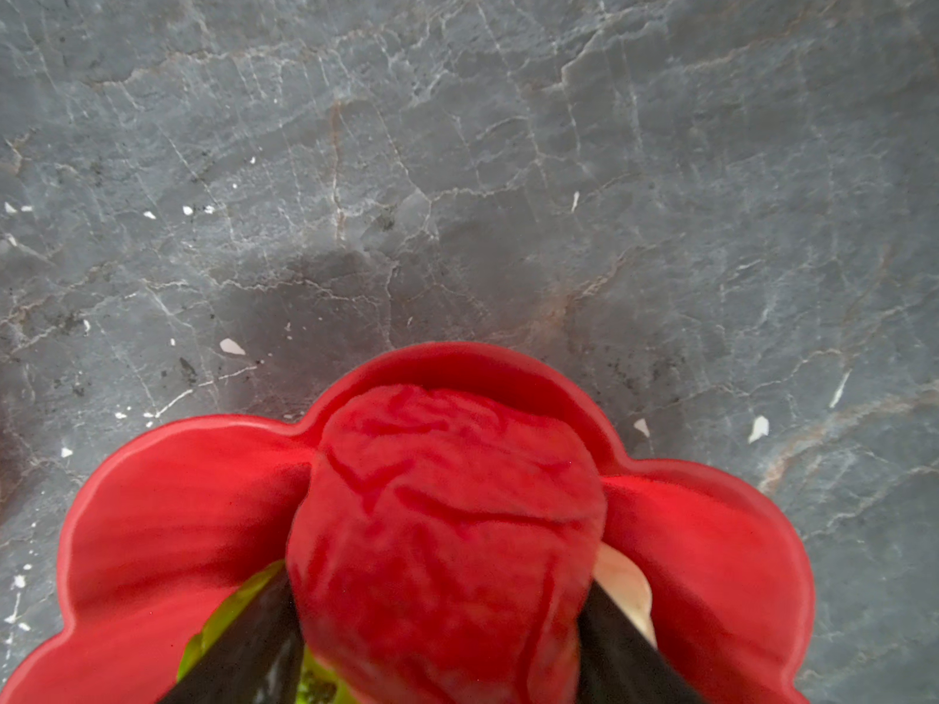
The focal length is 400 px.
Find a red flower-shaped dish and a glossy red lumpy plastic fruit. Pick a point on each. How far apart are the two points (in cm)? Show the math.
Red flower-shaped dish: pixel (182, 511), depth ≈ 12.2 cm
Glossy red lumpy plastic fruit: pixel (449, 519), depth ≈ 7.0 cm
Difference across the image ≈ 8.3 cm
Depth difference = 12.2 − 7.0 = 5.2 cm
Distance = √(difference across the image² + depth difference²) = √(8.3² + 5.2²) = 9.8 cm
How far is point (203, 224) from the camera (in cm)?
14.0
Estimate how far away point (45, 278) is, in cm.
14.2
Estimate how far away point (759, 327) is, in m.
0.151
